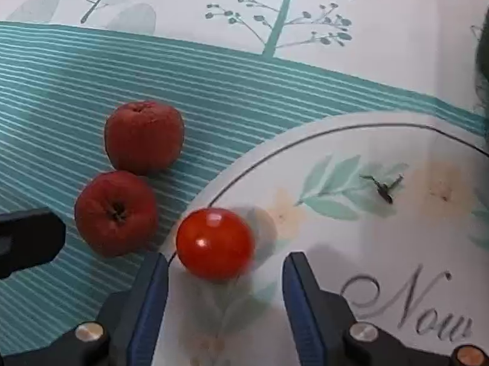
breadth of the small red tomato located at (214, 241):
0.03 m
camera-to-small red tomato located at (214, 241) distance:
0.12 m
